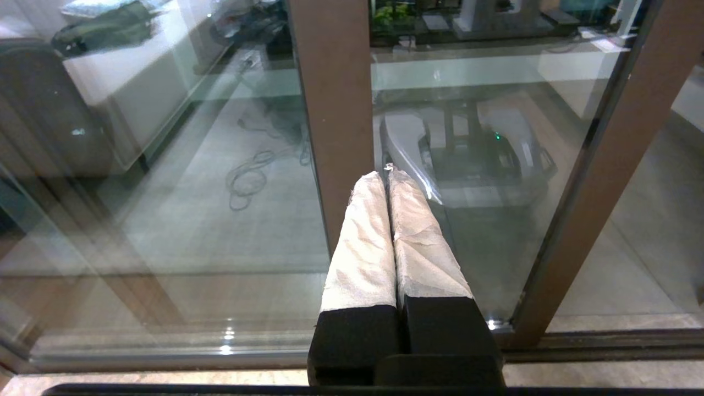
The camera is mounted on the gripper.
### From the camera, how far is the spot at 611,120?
471 millimetres

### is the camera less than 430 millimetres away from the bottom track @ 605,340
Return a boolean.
false

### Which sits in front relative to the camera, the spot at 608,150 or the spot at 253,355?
the spot at 608,150

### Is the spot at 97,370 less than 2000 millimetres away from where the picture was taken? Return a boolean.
true

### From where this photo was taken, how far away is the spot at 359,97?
386 millimetres

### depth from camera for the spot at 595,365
937 millimetres

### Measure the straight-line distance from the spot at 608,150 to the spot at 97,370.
1339 millimetres

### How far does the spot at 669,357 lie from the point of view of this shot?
931 millimetres

